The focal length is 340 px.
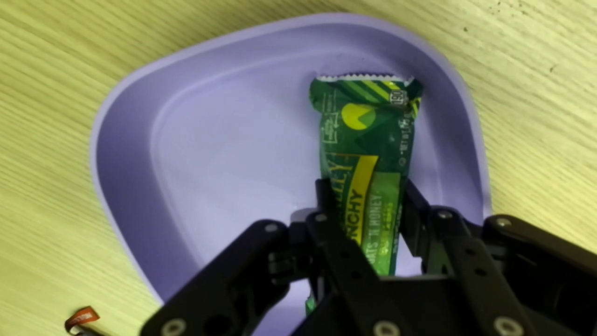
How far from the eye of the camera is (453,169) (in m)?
0.17

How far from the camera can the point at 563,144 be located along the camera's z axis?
0.534 ft

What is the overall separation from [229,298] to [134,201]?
127 mm

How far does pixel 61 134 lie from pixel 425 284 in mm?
208

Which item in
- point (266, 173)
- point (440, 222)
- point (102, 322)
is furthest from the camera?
point (102, 322)

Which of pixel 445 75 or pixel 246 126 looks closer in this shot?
pixel 445 75

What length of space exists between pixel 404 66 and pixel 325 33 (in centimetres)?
3.9

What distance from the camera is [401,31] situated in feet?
0.44

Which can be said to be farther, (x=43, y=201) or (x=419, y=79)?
(x=43, y=201)

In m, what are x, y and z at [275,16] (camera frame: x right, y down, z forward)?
(-0.012, -0.068, 0.157)

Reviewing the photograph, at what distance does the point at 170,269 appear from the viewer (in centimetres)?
20.6

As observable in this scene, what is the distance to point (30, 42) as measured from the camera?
0.18 m

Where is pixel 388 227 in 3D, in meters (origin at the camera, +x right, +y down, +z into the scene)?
(0.039, 0.028, 0.151)

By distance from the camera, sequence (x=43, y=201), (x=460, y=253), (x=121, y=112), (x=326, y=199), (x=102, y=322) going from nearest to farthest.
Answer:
(x=460, y=253)
(x=326, y=199)
(x=121, y=112)
(x=43, y=201)
(x=102, y=322)

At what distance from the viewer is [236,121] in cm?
18.1

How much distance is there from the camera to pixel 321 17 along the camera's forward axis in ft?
0.42

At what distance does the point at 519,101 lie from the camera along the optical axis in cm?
15.7

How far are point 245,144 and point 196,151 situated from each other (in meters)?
0.03

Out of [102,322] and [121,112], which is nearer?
[121,112]

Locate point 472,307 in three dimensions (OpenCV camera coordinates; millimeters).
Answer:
(38, 32, 76)

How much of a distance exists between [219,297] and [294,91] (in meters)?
0.11

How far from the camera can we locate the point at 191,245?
0.22 meters
